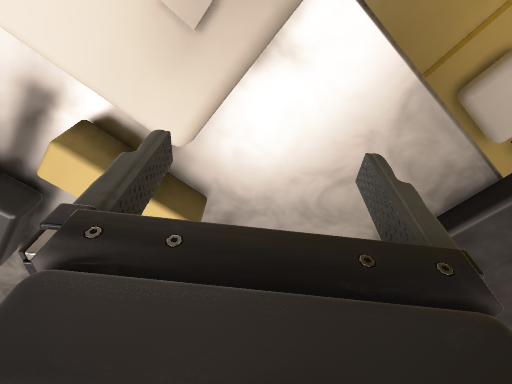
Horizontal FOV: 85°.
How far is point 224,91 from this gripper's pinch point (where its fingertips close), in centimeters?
10.9

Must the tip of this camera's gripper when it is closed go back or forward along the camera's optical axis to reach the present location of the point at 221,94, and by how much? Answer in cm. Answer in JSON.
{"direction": "forward", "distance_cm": 8.0}

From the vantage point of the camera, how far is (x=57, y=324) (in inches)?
2.01

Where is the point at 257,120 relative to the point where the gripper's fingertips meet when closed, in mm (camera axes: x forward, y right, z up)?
(124, -5, 53)

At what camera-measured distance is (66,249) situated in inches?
2.60

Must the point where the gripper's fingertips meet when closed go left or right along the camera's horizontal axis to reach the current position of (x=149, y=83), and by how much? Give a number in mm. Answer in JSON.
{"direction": "left", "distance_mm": 96}

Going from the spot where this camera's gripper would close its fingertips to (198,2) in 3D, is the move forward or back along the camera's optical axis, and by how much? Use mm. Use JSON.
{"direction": "forward", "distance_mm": 33}

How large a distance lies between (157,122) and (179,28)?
0.268 feet

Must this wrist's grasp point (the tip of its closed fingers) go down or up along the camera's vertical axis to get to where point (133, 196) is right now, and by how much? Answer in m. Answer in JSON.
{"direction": "down", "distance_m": 0.022}

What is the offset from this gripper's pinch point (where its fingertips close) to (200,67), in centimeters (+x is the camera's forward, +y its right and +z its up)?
(6.3, -5.1, 8.1)

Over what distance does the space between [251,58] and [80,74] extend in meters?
0.145

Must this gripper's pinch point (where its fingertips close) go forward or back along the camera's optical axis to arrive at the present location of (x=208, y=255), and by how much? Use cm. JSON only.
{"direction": "back", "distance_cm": 9.4}

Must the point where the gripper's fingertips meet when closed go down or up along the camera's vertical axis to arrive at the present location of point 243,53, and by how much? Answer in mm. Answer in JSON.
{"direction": "up", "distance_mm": 89}

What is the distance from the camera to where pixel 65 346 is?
0.158ft

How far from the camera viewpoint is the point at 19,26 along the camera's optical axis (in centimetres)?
21.3

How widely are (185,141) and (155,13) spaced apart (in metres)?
0.106

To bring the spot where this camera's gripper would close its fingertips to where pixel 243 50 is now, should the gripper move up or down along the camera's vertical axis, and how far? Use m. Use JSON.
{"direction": "up", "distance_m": 0.091}

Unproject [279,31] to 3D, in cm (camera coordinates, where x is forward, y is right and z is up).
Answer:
(23.9, 2.0, 13.8)

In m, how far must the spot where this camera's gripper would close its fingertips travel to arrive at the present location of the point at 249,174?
0.164

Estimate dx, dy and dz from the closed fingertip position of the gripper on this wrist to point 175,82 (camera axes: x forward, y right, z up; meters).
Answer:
(0.071, -0.074, 0.072)
